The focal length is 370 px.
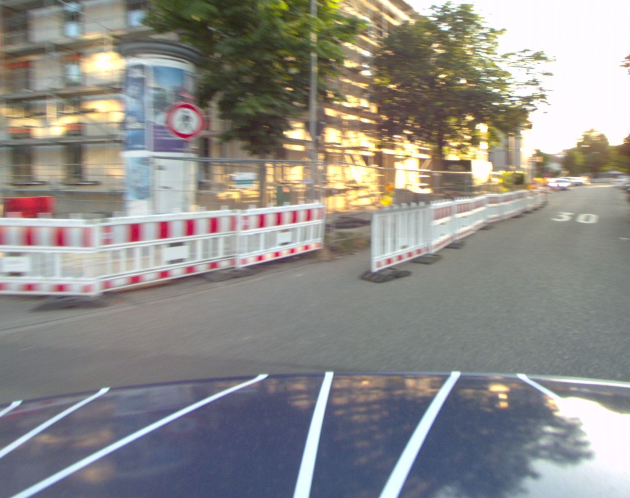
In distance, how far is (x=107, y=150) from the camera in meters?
15.7

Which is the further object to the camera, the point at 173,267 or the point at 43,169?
the point at 43,169

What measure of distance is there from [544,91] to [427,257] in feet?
44.6

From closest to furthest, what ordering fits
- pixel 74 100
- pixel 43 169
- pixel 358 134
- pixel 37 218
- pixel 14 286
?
pixel 14 286
pixel 37 218
pixel 74 100
pixel 43 169
pixel 358 134

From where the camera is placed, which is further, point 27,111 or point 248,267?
point 27,111

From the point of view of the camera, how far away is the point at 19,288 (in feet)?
19.8

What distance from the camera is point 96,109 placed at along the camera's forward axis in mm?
15547

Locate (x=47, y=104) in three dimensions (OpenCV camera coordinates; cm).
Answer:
(-1199, -654, 1649)

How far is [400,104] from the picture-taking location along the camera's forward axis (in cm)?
1670

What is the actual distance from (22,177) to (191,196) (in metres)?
15.0

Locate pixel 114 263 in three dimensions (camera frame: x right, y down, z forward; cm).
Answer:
(-266, 16, 520)

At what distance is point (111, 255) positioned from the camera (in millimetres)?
5129

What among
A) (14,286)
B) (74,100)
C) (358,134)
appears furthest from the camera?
(358,134)

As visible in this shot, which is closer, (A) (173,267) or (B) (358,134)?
(A) (173,267)

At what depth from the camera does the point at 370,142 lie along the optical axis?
72.8 ft

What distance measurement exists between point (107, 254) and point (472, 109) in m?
14.9

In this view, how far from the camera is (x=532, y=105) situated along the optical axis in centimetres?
1533

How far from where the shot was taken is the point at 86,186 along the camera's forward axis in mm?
16139

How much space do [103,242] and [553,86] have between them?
61.0 ft

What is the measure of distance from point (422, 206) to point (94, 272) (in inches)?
564

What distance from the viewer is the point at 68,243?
4819mm

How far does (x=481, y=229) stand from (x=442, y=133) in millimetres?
8994

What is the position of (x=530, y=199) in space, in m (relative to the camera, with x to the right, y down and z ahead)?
(10.84, -2.49, 18.12)
